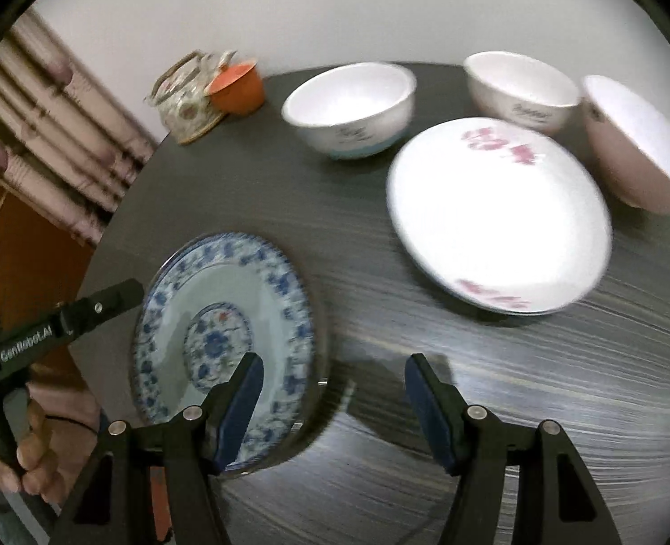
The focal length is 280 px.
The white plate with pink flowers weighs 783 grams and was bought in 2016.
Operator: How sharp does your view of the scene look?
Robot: Slightly soft, but clear enough.
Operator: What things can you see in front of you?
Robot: I can see plates, bowls, a flowered teapot-like pot and a small orange cup on a dark table, with a curtain, part of a hand and my gripper at the edges.
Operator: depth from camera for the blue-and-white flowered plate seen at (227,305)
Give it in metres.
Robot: Roughly 0.201 m from the viewpoint.
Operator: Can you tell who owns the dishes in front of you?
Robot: No, I can't tell who owns them from a photo.
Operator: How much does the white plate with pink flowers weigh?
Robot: The white plate with pink flowers weighs 783 grams.
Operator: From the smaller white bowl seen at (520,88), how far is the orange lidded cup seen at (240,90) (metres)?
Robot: About 0.341 m, straight-line.
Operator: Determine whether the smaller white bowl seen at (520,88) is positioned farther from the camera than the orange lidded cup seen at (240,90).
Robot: no
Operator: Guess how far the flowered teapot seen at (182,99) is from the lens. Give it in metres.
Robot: I'd say 0.309 m.
